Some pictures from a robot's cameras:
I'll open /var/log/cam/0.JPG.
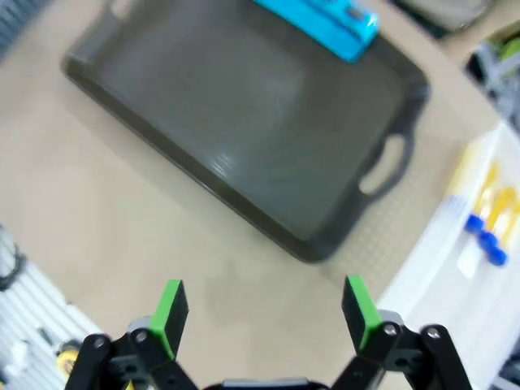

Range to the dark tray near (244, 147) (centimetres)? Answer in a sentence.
In this image, the depth of the dark tray near (244, 147) is roughly 31 centimeters.
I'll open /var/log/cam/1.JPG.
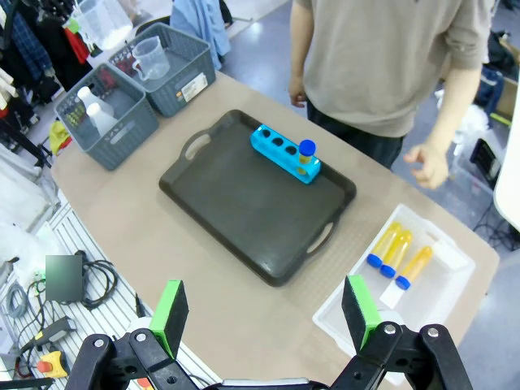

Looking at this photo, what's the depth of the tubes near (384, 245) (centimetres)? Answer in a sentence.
The tubes near (384, 245) has a depth from the camera of 57 centimeters.
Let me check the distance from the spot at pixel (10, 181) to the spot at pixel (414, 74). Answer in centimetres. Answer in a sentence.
As the crow flies, the spot at pixel (10, 181) to the spot at pixel (414, 74) is 215 centimeters.
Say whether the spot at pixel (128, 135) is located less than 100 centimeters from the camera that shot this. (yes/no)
yes
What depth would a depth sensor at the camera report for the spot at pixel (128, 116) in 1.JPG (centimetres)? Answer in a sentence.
The distance between the lens and the spot at pixel (128, 116) in 1.JPG is 67 centimeters.
